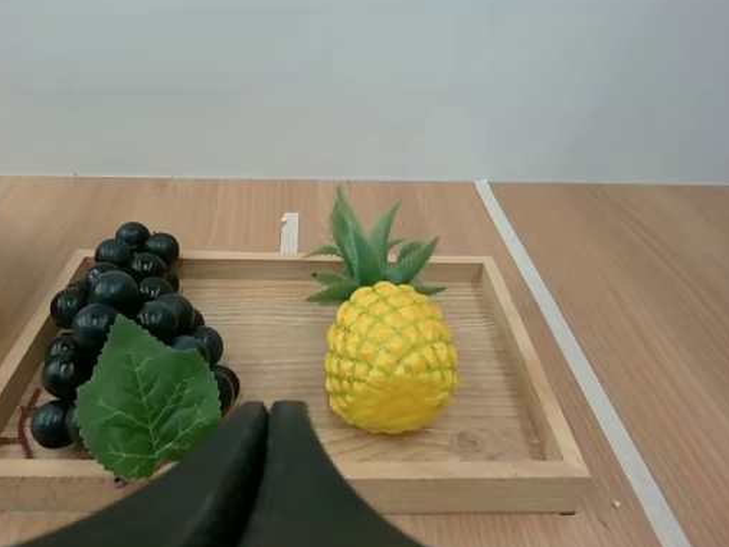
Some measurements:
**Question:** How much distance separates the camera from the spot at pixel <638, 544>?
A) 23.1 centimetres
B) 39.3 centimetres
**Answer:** A)

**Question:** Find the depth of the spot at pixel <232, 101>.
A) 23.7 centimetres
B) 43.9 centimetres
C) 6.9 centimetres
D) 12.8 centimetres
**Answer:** B)

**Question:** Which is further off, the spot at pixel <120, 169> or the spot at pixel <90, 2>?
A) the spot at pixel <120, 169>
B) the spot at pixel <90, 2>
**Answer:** A)

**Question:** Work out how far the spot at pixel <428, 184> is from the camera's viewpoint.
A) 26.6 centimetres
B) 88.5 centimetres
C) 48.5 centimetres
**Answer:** C)

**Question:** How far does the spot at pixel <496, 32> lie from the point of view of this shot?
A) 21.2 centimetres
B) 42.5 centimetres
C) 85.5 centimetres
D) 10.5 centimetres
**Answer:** B)

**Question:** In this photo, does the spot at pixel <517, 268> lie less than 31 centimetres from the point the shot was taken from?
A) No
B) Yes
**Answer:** A)

